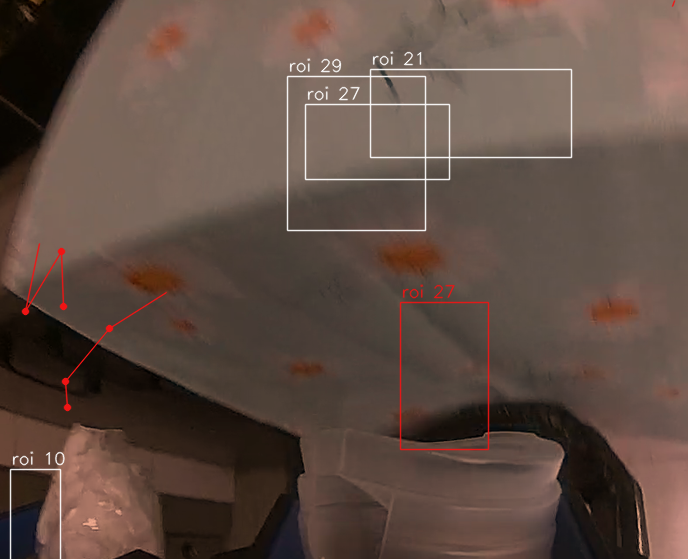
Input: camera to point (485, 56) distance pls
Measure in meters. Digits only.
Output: 0.145
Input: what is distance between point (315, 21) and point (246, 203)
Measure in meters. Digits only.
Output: 0.082
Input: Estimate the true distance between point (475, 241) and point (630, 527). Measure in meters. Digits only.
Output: 0.300
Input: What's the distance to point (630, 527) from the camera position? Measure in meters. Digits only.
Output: 0.328
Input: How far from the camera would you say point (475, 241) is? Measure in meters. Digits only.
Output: 0.173
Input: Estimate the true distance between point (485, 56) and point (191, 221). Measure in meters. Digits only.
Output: 0.104
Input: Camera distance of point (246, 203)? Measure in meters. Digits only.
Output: 0.163
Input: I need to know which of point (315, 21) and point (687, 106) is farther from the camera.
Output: point (315, 21)
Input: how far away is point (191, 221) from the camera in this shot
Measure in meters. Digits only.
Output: 0.173
